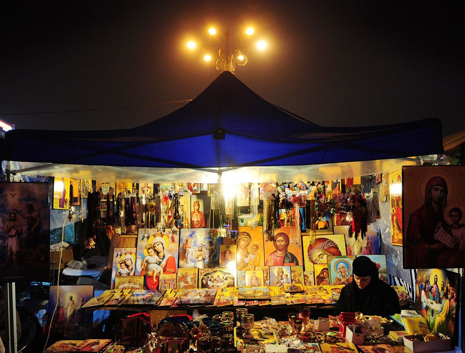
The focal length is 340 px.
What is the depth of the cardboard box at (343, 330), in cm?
266.3
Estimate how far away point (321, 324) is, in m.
2.73
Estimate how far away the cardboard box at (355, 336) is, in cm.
249.8
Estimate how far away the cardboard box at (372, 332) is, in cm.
265.4
